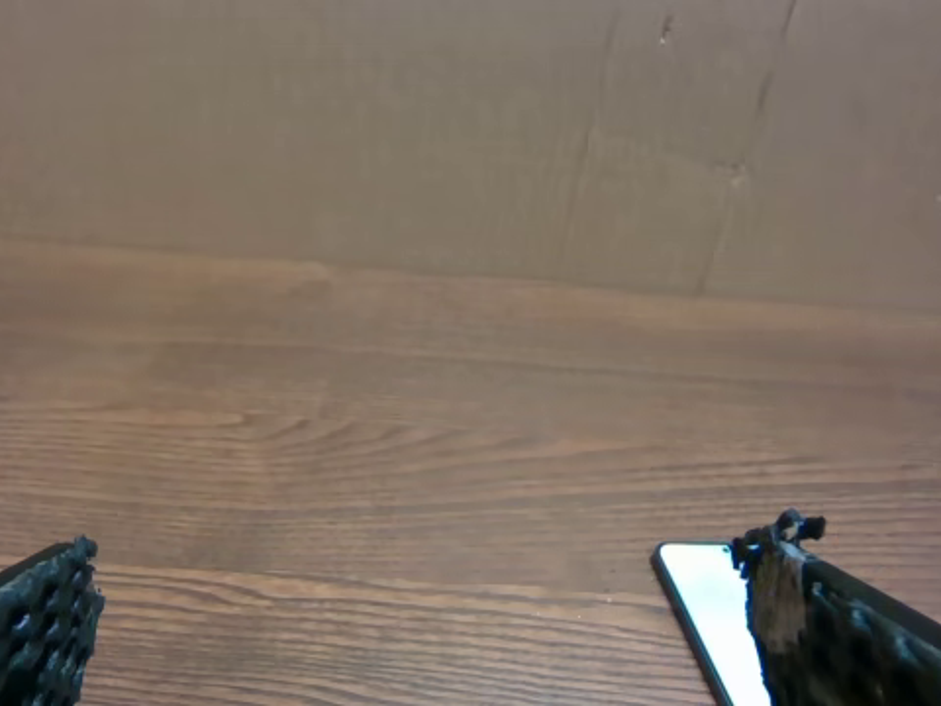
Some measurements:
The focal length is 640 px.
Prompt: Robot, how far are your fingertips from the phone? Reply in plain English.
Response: It's 0.267 m.

